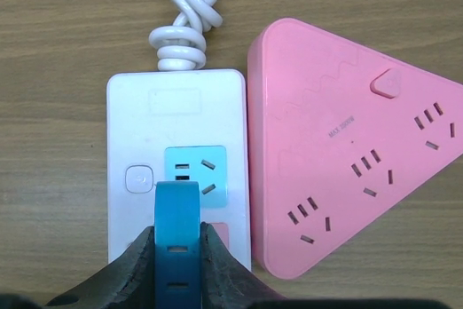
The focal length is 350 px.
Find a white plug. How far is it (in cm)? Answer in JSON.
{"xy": [177, 123], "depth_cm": 19.1}
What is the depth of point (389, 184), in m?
0.185
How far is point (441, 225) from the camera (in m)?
0.211
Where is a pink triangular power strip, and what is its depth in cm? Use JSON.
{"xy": [353, 126], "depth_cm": 18.2}
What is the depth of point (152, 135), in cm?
19.2
